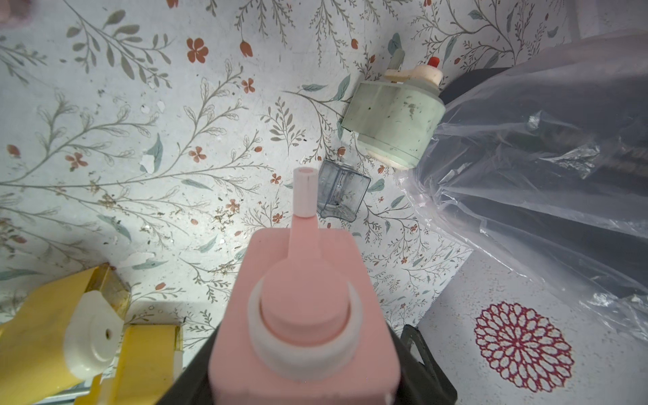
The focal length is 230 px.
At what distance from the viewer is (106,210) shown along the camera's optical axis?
200 mm

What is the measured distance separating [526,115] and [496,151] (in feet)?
0.108

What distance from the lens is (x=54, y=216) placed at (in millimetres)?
186

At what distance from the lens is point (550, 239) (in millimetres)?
194

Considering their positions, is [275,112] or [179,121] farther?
[275,112]

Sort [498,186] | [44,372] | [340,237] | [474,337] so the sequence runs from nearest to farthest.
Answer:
[340,237] → [44,372] → [498,186] → [474,337]

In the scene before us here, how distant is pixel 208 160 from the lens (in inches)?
8.52

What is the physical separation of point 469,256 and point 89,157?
30.84 inches

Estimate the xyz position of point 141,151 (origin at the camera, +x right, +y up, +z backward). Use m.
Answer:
(-0.141, 0.039, -0.192)

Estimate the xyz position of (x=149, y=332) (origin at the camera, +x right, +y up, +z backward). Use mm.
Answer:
(-182, -143, -260)

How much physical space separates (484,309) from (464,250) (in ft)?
0.565

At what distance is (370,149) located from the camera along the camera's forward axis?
0.214m

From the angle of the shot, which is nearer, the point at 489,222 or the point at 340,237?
the point at 340,237

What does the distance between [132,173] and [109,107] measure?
0.051 m

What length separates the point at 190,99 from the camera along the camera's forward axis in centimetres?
19.0

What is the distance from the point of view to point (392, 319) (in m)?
0.539

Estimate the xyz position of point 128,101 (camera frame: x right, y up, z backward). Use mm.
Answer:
(-138, 72, -174)

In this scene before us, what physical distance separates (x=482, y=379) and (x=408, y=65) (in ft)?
2.296

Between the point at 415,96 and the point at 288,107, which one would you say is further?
the point at 288,107

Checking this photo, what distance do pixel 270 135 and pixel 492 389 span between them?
2.427ft

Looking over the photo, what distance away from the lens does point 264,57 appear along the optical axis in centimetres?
19.9

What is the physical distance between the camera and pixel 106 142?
0.180m

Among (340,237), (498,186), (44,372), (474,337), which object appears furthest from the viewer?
(474,337)
